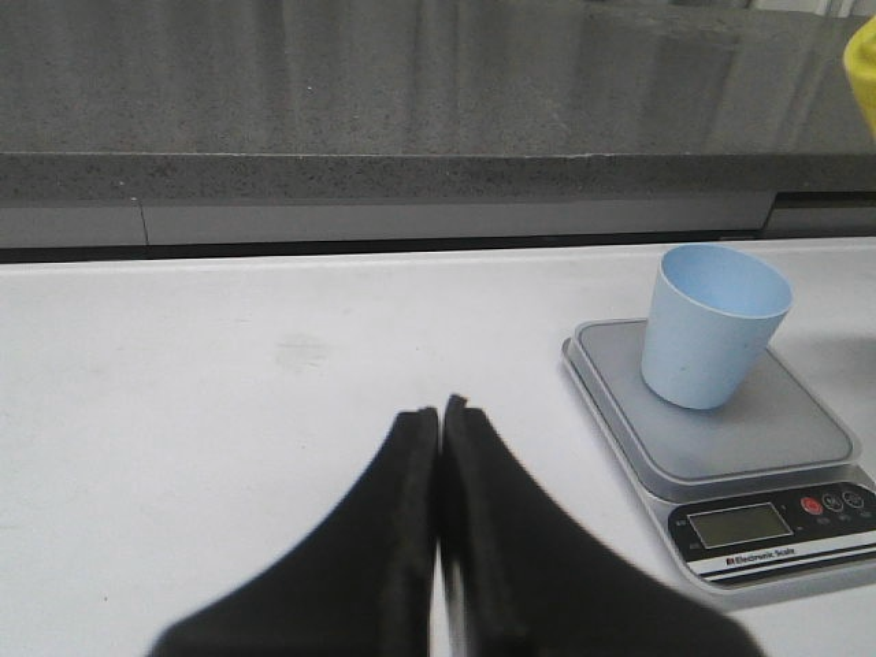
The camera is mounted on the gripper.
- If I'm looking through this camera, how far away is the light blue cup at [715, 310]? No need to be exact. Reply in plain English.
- It's 36 cm away.
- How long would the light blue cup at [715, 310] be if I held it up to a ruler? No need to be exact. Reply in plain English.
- I make the light blue cup at [715, 310] about 10 cm.
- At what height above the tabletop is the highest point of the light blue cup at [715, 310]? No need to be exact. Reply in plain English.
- Its top is 12 cm up.
